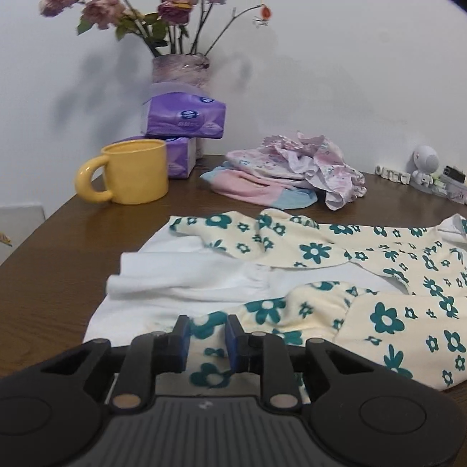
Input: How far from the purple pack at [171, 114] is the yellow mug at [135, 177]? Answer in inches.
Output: 5.4 inches
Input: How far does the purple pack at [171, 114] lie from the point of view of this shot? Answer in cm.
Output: 38.2 centimetres
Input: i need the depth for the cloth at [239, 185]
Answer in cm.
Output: 37.4 centimetres
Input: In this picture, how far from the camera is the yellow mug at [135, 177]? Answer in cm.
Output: 33.9 centimetres
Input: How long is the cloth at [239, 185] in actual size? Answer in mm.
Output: 173 millimetres
